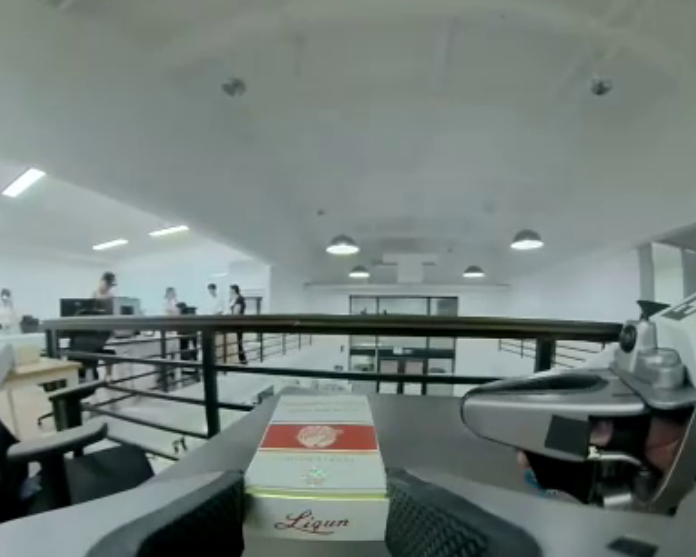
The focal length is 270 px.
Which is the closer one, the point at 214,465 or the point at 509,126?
the point at 214,465

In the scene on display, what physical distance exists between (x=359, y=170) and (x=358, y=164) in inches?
5.33

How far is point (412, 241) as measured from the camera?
6.94 m

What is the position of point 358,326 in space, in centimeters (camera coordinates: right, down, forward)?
(3.9, 17.8, 102.1)

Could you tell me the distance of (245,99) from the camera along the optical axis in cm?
290.9

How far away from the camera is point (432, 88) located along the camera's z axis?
116.89 inches

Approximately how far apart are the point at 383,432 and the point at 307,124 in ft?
12.32

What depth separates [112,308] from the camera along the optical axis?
234.3 cm

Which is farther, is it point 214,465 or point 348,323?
point 348,323

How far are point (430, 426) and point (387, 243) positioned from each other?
21.694ft

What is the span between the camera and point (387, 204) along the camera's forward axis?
5424 millimetres

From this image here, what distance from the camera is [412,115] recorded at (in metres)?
3.39

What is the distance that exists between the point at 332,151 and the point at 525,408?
4305 mm

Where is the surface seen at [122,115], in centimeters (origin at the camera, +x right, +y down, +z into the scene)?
(-200.5, -164.3, 199.6)

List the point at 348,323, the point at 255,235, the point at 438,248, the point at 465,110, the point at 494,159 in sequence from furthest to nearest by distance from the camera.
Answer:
the point at 438,248, the point at 255,235, the point at 494,159, the point at 465,110, the point at 348,323

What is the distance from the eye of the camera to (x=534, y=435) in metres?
0.12

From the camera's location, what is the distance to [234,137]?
3391 millimetres
